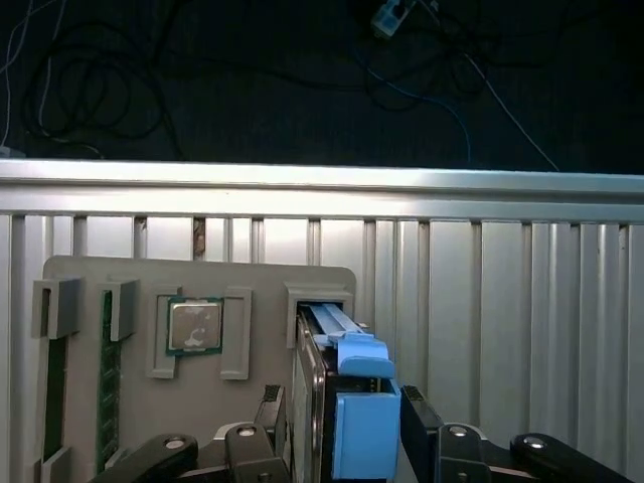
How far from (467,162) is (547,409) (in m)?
0.95

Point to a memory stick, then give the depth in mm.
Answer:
[107, 382], 245 mm

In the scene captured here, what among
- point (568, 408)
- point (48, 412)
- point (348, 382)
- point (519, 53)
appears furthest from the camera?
point (519, 53)

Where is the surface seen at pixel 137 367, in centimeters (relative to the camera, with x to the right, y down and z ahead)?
(-12.3, 8.1, 26.3)

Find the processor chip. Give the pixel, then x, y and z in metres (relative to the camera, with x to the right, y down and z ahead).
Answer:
(193, 324), at (-0.083, 0.050, 0.257)

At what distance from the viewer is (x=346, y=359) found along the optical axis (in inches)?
4.64

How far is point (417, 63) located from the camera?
3.697 feet

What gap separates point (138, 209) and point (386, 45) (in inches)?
41.42

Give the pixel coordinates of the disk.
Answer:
[362,356]

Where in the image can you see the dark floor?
(253,82)

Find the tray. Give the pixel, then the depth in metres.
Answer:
(202, 287), 0.266 metres

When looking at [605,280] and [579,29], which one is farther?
[579,29]

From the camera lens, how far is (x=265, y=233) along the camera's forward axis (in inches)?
10.98

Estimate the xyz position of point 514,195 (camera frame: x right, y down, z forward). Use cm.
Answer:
(14.3, -3.8, 29.4)

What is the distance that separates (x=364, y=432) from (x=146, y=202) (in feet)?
0.72

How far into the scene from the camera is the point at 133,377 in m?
0.26

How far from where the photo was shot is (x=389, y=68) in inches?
44.09

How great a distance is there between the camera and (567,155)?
1162 mm

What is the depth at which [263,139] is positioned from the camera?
3.575ft

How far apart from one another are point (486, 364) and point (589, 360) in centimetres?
8.2

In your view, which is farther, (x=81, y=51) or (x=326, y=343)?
(x=81, y=51)

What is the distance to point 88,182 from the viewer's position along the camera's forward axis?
26.9cm
